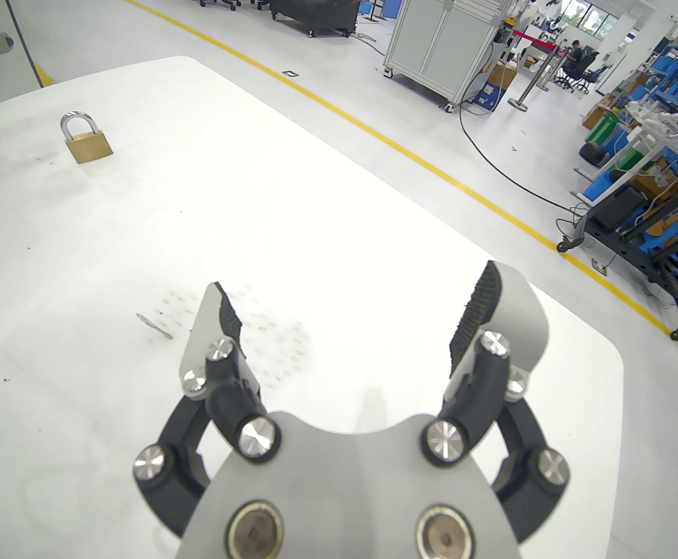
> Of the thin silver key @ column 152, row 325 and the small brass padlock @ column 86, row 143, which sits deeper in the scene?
The small brass padlock
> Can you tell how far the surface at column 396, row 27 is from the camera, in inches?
About 95.7 inches
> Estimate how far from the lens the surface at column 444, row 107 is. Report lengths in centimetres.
About 261.5 centimetres
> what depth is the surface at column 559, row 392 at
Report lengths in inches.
About 10.7 inches
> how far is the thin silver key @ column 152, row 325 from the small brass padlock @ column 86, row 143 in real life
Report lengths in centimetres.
About 28.1 centimetres
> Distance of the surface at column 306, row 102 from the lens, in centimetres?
About 200.1 centimetres
